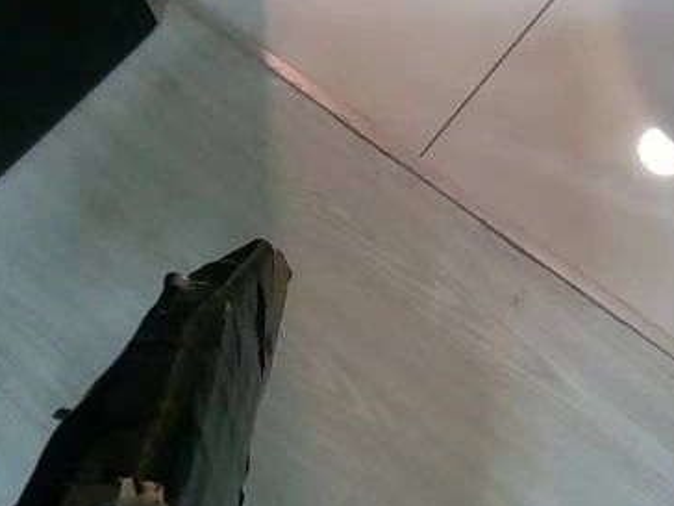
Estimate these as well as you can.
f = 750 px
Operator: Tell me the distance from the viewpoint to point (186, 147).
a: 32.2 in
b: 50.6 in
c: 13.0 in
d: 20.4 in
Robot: a
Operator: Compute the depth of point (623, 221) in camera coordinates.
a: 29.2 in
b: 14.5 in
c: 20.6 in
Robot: a
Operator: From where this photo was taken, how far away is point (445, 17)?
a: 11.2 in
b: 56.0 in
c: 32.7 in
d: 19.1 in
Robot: c
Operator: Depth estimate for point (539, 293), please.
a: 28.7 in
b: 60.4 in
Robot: a
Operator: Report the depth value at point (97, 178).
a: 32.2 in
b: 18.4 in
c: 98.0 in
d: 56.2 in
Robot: a
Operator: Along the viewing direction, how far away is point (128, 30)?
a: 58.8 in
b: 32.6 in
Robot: b
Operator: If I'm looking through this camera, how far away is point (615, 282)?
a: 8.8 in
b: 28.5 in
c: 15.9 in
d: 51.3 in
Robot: b
